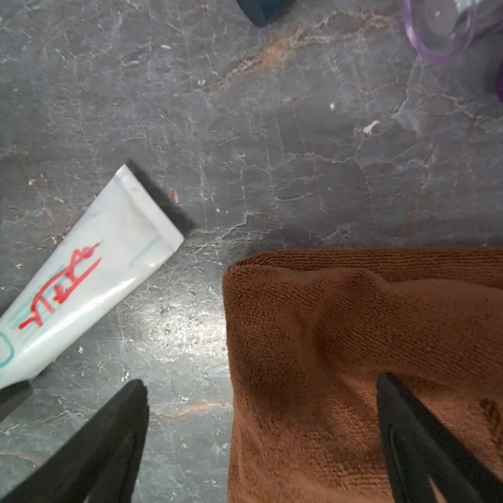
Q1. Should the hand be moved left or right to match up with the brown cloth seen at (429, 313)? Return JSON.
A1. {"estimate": "right"}

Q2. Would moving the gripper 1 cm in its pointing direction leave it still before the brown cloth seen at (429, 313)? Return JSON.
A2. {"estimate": true}

